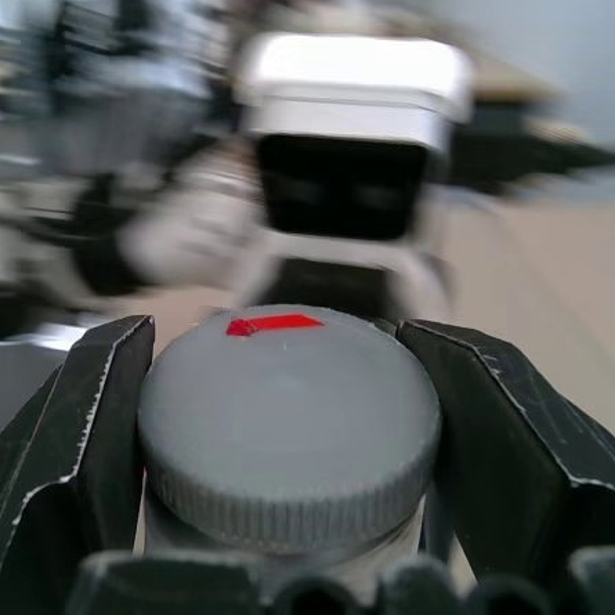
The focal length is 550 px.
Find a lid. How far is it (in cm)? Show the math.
Location: (289, 420)
Opposite edges: (140, 429), (438, 429)
Size in the image = 438 - 140 = 298 px
Real size ≈ 4.3 cm
Distance from the camera = focal length · real size / size in the image = 550 · 4.3 / 298 = 7.9 cm
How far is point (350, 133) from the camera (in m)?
0.115
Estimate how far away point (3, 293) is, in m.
0.260
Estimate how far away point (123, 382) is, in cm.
8.0
